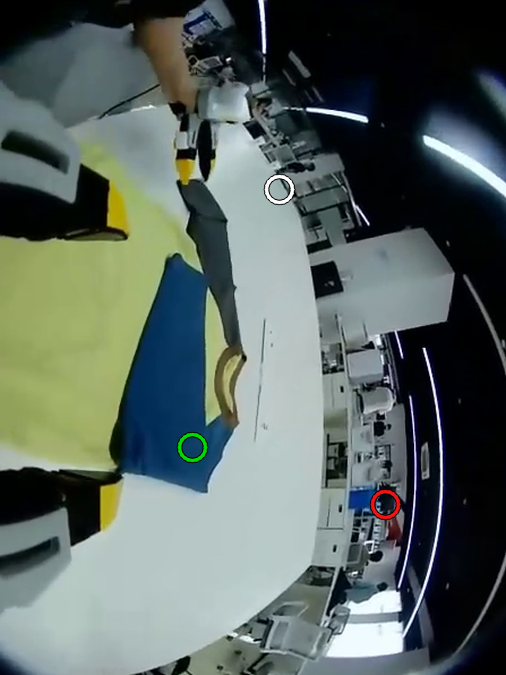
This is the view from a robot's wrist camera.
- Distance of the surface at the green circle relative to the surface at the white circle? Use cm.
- I'd say 155cm.
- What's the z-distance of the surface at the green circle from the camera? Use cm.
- Approximately 27cm.
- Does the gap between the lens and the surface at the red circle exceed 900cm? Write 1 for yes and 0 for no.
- 0
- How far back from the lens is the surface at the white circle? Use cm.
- Looks like 133cm.
